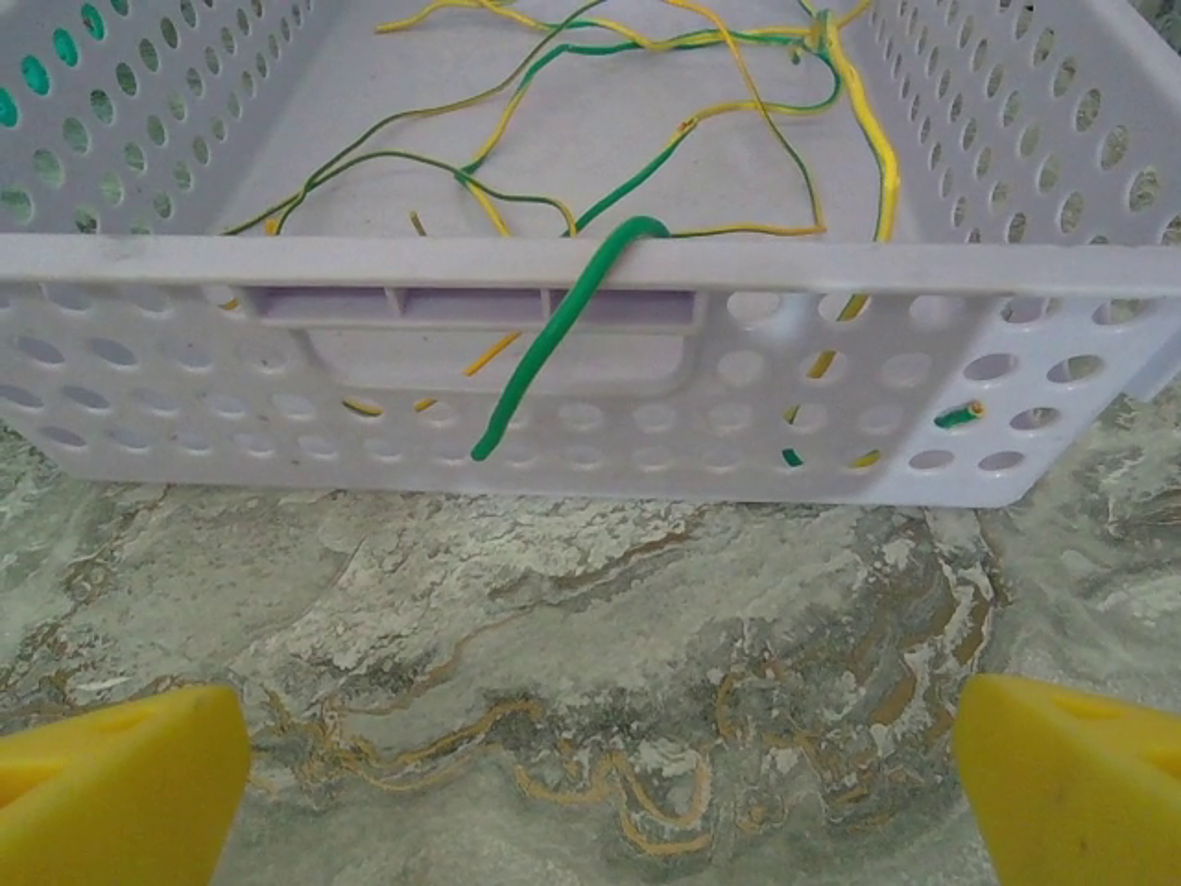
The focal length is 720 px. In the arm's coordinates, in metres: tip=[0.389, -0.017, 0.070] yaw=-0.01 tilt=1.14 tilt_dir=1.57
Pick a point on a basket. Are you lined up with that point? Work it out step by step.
Basket: pixel (174, 351)
Where the gripper would land if it went straight down: (607, 815)
Offset right in the image ≈ -0.078 m
Offset up in the image ≈ 0.065 m
Image right, in the arm's axes = (cos(yaw), sin(yaw)) = (cos(-0.01), sin(-0.01)) = (1.000, -0.010)
Image up, in the arm's axes = (-sin(yaw), cos(yaw)) = (0.010, 1.000)
Move = offset right × image right + offset up × image up = -0.078 × (1.000, -0.010) + 0.065 × (0.010, 1.000) = (-0.077, 0.066) m
Goal = tip + move = (0.389, -0.017) + (-0.077, 0.066) = (0.312, 0.049) m
Length of the move = √((-0.077)² + 0.066²) = 0.101 m
Lined up (within 0.02 m)? 0.101 ≥ 0.02, so no
